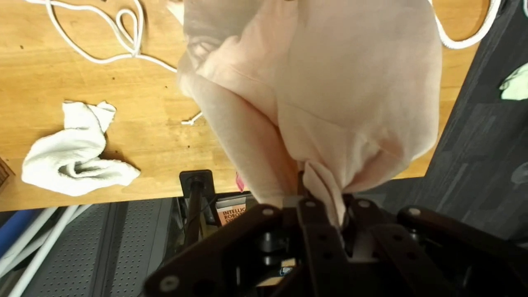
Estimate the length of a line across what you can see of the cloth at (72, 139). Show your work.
True size ≈ 18.1 cm
Edge pixels: (64, 102), (84, 193)
Apparent size = √((84 − 64)² + (193 − 102)²) = 93 px
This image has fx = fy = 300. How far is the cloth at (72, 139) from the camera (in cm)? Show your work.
Depth = focal length × true size / apparent size = 300 × 18.1 / 93 = 58.4 cm
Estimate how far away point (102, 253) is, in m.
1.136
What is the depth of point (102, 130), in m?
0.606
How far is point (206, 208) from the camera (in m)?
1.282
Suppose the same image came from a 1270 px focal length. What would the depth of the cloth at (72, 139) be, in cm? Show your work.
Depth = focal length × true size / apparent size = 1270 × 18.1 / 93 = 247.2 cm
